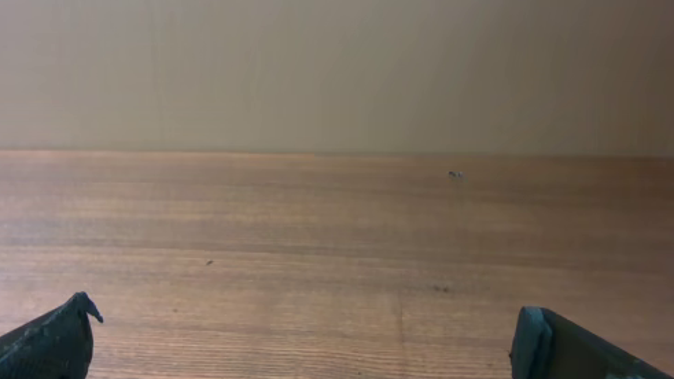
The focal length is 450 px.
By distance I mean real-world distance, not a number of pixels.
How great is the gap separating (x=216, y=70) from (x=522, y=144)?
17.28 inches

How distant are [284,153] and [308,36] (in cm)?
16.5

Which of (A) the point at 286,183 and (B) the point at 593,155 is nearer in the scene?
(A) the point at 286,183

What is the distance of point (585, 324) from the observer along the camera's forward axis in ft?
1.189

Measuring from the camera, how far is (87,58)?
0.563 m

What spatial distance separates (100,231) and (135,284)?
104mm

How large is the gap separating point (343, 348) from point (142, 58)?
1.495 ft

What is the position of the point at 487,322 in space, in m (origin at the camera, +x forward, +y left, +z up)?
(0.362, -0.118, -0.103)

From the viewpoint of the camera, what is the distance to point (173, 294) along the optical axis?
0.371 meters

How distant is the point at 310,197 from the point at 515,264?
0.228 m

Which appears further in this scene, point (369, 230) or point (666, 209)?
point (666, 209)

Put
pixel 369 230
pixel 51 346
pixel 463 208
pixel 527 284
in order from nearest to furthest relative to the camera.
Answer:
pixel 51 346
pixel 527 284
pixel 369 230
pixel 463 208

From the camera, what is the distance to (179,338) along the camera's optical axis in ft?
1.084

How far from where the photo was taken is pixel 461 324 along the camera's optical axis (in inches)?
14.08

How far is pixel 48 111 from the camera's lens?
59.5 centimetres

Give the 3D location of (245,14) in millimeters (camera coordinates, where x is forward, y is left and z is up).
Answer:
(546, 117, 222)

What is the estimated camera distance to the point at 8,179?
53.7 centimetres

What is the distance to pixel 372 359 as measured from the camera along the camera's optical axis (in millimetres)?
324

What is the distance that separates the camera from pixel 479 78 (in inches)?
23.49

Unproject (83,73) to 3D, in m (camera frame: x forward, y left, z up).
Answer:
(0.572, 0.344, 0.157)

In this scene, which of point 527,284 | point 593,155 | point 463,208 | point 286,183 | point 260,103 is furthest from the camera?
point 593,155

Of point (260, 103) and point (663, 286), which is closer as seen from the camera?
point (663, 286)

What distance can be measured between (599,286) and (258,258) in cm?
30.2
